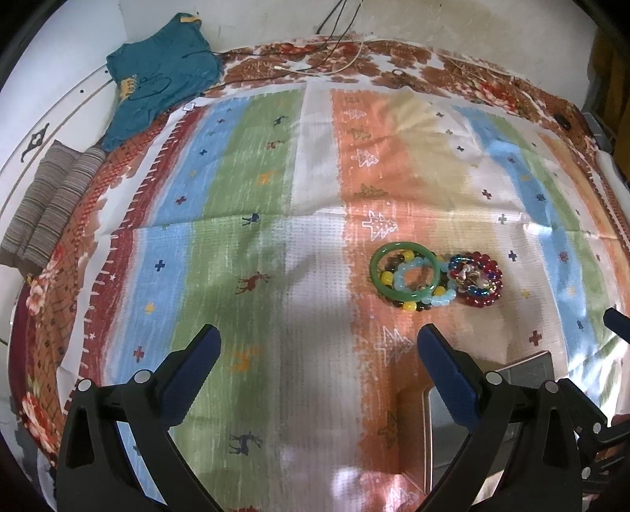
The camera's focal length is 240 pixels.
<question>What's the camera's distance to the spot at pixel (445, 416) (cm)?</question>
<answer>The depth is 15.8 cm.</answer>
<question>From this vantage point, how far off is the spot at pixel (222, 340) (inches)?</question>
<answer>About 8.3 in from the camera.</answer>
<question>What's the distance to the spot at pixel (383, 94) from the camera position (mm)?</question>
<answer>I'd estimate 444 mm.</answer>
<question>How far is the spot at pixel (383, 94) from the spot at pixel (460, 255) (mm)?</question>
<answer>Close to 425 mm.</answer>
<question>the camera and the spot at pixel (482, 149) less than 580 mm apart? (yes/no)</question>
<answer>Yes.</answer>
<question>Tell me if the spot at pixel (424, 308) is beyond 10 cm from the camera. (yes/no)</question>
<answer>Yes.</answer>
